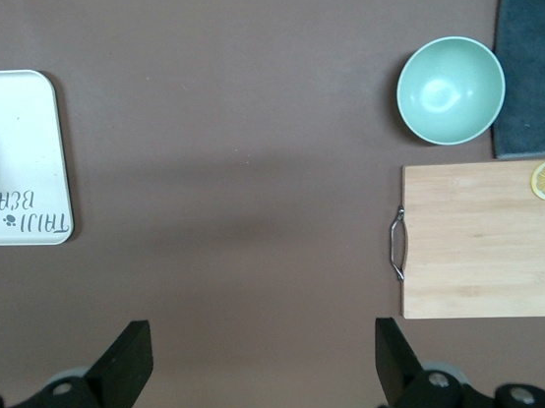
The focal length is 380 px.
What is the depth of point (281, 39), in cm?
52.7
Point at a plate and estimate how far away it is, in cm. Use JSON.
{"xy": [22, 202], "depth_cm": 58.9}
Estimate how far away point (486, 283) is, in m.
0.56
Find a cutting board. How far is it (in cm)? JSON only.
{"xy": [491, 246], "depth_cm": 55.1}
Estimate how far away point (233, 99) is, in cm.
54.5
